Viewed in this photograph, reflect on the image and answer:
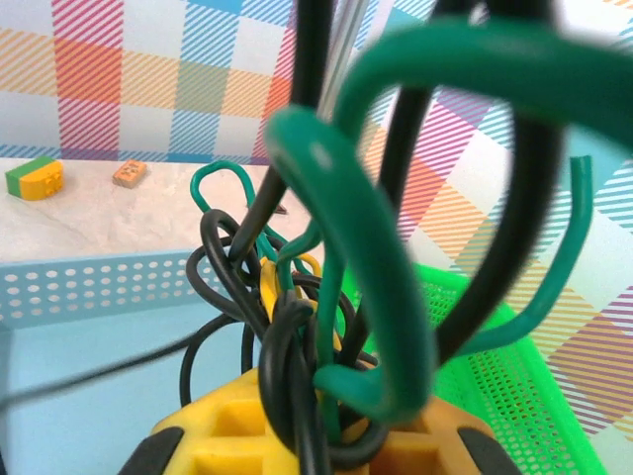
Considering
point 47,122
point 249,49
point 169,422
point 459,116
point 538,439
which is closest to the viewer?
point 169,422

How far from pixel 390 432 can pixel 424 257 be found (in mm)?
595

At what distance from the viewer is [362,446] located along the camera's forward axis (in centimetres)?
5.7

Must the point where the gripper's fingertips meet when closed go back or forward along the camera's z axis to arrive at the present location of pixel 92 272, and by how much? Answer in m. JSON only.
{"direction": "forward", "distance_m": 0.280}

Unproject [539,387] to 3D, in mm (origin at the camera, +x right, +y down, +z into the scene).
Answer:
(249, 163, 422)

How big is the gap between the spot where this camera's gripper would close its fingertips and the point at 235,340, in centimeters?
37.0

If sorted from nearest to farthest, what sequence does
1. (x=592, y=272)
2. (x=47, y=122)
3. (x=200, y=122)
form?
(x=592, y=272) < (x=47, y=122) < (x=200, y=122)

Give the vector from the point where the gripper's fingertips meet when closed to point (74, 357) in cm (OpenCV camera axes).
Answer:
(-22.8, 7.9, 27.6)

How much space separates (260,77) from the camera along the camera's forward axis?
0.726 m

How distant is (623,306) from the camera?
0.413 metres

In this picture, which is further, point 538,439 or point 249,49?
point 249,49

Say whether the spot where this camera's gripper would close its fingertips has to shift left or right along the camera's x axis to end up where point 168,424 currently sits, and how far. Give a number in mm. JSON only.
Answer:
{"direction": "left", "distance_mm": 26}

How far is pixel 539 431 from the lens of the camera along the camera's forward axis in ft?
1.329

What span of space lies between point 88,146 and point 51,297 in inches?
15.19

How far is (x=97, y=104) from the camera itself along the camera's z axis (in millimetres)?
622

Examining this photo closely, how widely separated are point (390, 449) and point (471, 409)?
1.596 ft

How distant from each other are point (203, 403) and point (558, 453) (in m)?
0.442

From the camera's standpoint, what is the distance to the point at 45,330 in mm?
379

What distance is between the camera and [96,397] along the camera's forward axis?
1.141 feet

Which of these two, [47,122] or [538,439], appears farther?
[47,122]

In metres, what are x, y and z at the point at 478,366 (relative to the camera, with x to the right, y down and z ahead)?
(0.218, 0.168, 0.507)

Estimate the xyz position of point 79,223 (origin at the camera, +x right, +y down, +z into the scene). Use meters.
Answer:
(-0.305, -0.021, 0.507)

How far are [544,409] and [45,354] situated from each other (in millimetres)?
503

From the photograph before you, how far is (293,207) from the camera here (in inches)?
27.70

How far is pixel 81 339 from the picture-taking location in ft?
1.259

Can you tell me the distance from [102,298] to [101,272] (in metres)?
0.034
